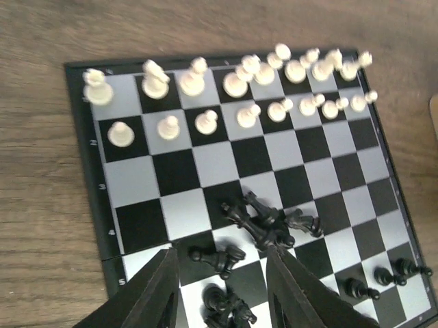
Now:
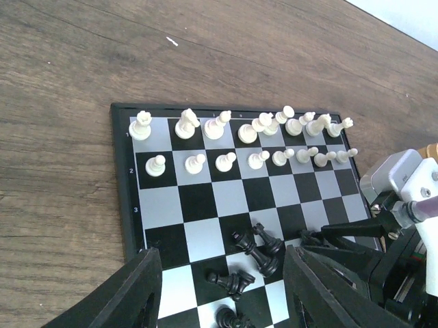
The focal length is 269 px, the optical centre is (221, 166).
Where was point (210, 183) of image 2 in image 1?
[190, 149]
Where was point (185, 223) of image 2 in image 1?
[161, 198]
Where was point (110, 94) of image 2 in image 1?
[66, 52]
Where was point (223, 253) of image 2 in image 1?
[209, 227]
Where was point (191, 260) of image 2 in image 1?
[171, 238]
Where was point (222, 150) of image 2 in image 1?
[204, 108]
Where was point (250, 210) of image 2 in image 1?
[240, 177]
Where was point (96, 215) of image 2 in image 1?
[62, 195]
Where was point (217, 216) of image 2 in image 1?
[200, 187]
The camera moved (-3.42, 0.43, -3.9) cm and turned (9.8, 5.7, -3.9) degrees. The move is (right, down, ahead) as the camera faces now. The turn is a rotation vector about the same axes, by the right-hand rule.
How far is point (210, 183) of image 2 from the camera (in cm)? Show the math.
Match in image 1: (190, 149)
Lens distortion: small
Without the rotation = (190, 149) rotated by (-9.8, -5.7, 3.9) degrees = (162, 192)
Shift in x = 162 - 210 = -48 px
Pixels from centre = 162 - 221 = -59 px
Depth = (focal length * move right - pixels from centre * move ahead) / shift = (269 * (-3.42) - (-59) * (-3.9)) / (-48) = (-919.98 - 230.1) / (-48) = -1150.08 / (-48) = 24.0 cm
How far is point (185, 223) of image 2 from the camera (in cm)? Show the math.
Match in image 1: (161, 198)
Lens distortion: small
Without the rotation = (161, 198) rotated by (-9.8, -5.7, 3.9) degrees = (126, 242)
Shift in x = 126 - 185 = -59 px
Pixels from centre = 126 - 221 = -95 px
Depth = (focal length * move right - pixels from centre * move ahead) / shift = (269 * (-3.42) - (-95) * (-3.9)) / (-59) = (-919.98 - 370.5) / (-59) = -1290.48 / (-59) = 21.9 cm
